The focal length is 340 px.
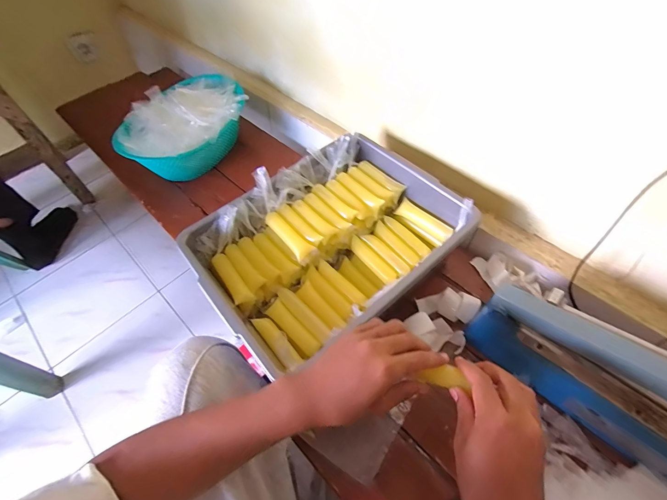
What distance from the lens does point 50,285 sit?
1041 millimetres

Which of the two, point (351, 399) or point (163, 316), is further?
point (163, 316)

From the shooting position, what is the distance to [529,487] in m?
0.259

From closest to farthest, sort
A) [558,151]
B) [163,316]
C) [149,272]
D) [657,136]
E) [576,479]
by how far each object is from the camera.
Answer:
[576,479] < [657,136] < [558,151] < [163,316] < [149,272]

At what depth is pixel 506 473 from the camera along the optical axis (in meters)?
0.260

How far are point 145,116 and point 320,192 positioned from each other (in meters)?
0.435

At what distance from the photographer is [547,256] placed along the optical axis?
545 millimetres

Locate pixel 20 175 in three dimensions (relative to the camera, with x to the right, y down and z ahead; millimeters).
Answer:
(-1096, -261, 1234)

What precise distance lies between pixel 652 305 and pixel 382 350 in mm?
441

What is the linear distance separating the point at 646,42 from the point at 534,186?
28.3 centimetres

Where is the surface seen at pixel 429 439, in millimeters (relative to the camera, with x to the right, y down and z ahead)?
(156, 308, 534)

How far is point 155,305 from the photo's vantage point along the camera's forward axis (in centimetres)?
96.7

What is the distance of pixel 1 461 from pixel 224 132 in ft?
2.962

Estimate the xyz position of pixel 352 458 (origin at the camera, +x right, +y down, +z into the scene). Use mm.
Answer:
(26, 291, 461)

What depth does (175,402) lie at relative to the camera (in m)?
0.397

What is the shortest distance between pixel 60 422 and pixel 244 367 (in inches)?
28.02

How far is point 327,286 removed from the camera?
0.588m

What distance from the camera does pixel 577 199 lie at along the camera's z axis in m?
0.652

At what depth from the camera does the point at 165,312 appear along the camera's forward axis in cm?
93.4

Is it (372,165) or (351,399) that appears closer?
(351,399)

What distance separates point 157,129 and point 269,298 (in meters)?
0.472

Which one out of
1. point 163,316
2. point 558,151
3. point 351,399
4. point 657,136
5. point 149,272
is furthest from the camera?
point 149,272

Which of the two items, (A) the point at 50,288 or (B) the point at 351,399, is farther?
(A) the point at 50,288
